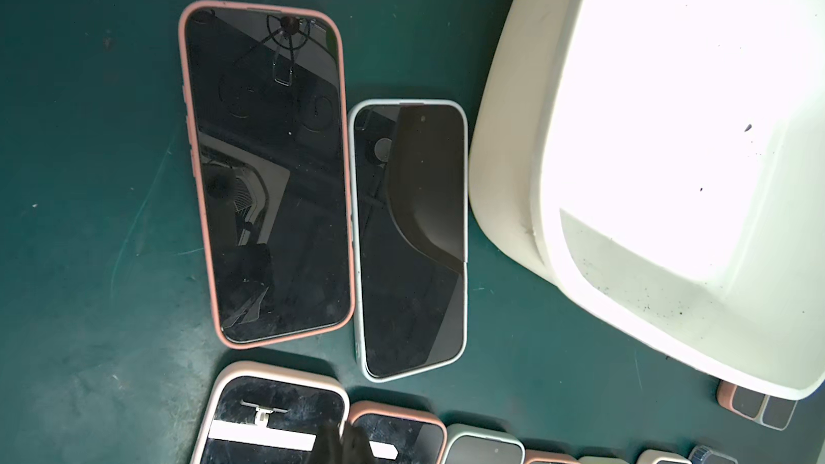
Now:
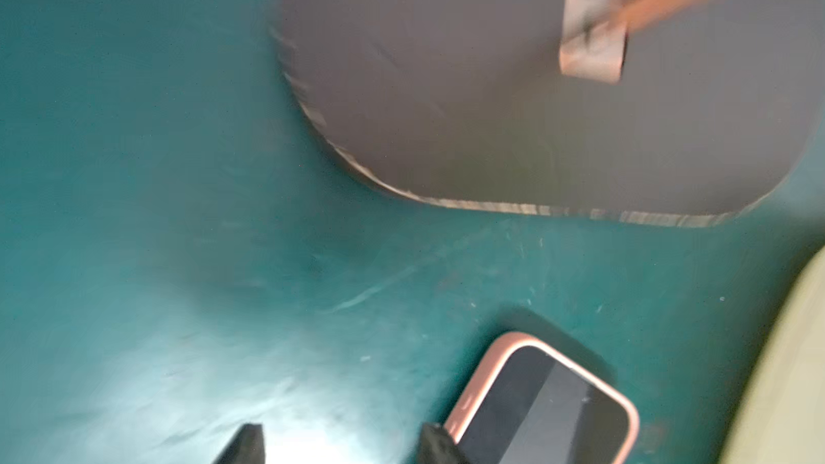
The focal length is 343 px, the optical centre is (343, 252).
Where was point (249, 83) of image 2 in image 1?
out of view
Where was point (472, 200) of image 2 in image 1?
out of view
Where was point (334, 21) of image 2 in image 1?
out of view
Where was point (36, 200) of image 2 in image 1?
out of view
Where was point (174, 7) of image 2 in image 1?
out of view
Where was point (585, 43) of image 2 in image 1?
out of view
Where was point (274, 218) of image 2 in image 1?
out of view
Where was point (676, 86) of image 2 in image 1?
out of view
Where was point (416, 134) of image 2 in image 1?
out of view
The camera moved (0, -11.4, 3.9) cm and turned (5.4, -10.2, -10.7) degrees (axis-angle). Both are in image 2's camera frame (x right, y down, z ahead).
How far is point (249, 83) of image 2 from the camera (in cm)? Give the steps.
In image 1: out of view, so can't triangulate
Depth by eye ≈ 11.9 cm
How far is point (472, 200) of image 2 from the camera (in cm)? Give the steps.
In image 1: out of view, so can't triangulate
Depth by eye ≈ 11.7 cm
